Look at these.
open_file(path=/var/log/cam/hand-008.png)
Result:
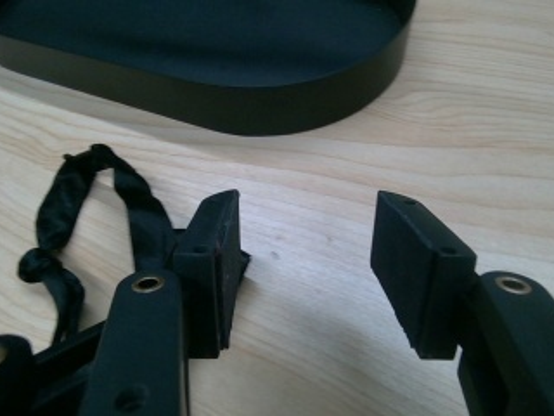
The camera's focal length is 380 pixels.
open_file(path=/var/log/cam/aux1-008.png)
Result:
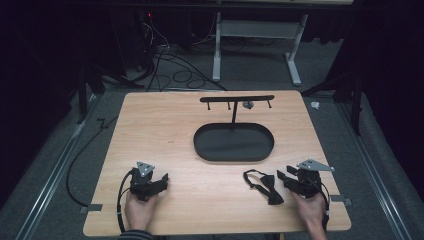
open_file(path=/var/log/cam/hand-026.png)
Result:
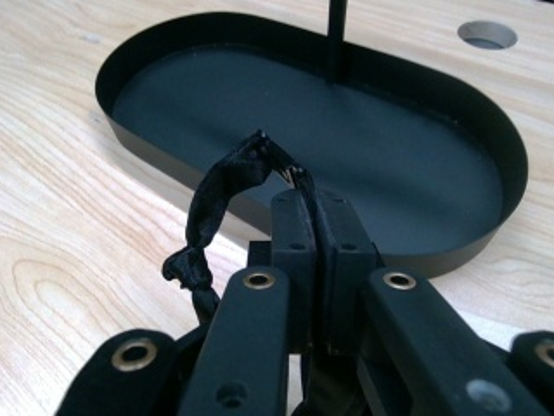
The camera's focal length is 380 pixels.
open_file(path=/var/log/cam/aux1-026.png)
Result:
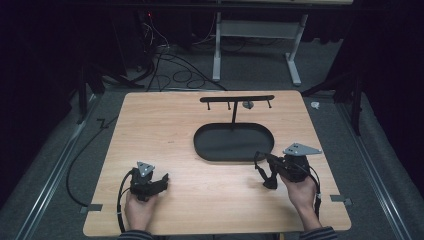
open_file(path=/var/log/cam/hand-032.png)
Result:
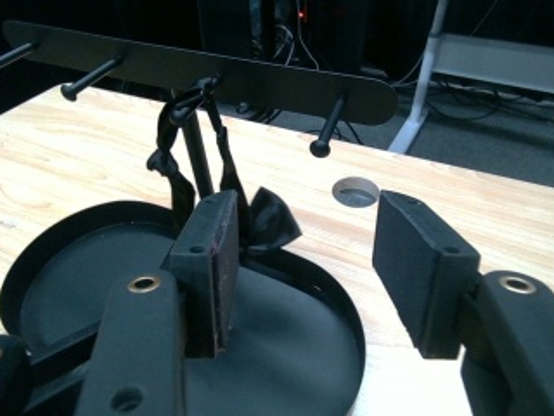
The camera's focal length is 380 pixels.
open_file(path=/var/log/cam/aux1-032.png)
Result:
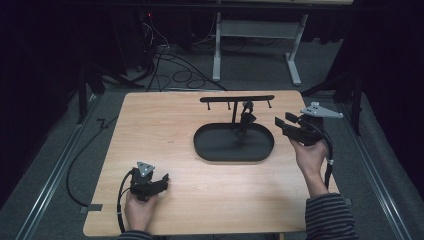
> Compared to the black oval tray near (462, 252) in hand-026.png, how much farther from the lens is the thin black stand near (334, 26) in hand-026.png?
Roughly 8 centimetres farther from the camera.
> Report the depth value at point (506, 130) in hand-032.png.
I'd say 158 centimetres.
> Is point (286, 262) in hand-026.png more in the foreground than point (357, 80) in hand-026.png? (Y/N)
Y
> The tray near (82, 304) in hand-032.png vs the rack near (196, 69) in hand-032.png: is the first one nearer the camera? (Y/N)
N
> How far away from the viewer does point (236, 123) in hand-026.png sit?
Its depth is about 27 centimetres.
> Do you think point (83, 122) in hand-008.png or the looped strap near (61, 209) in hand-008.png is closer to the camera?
The looped strap near (61, 209) in hand-008.png is the nearer one.
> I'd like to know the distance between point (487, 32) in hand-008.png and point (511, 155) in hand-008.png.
About 9 centimetres.
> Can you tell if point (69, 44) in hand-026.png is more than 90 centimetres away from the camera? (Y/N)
N
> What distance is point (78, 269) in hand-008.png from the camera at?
It's about 15 centimetres away.
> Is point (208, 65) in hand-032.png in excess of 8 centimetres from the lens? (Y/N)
Y
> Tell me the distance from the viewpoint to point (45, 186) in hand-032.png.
44 centimetres.
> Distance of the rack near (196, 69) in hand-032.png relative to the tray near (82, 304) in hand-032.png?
Best guess: 22 centimetres.
